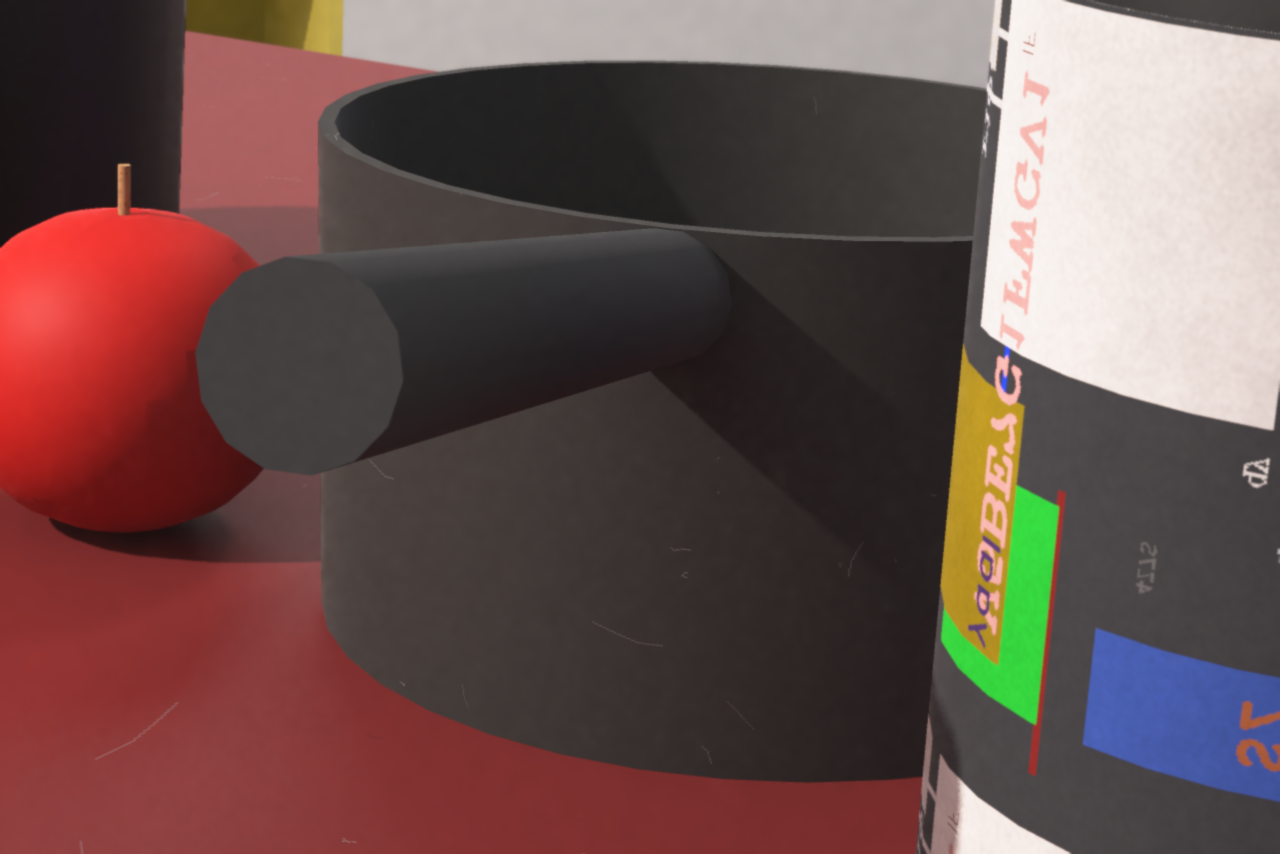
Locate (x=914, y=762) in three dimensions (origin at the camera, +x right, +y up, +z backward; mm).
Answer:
(47, -57, -459)

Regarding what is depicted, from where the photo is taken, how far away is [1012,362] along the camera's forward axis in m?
0.278

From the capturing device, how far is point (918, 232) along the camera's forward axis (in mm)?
585

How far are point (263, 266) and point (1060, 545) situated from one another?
8.5cm

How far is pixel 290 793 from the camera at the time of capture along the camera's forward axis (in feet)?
1.445

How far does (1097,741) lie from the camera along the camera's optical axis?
0.896 ft

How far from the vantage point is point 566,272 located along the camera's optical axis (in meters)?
0.337

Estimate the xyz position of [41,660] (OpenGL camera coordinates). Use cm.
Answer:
(-10.9, -4.3, -48.8)

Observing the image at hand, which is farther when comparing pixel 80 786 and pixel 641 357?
pixel 80 786

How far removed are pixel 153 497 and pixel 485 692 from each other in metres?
0.103

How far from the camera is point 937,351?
43.5 cm

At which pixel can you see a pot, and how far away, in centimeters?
[662,498], 44.1 centimeters

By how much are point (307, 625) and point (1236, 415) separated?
0.937 feet

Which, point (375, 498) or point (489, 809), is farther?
point (375, 498)

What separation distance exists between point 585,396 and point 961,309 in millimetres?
63

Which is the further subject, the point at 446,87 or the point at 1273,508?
the point at 446,87

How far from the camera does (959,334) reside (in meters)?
0.435

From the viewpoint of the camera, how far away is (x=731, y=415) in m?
0.435
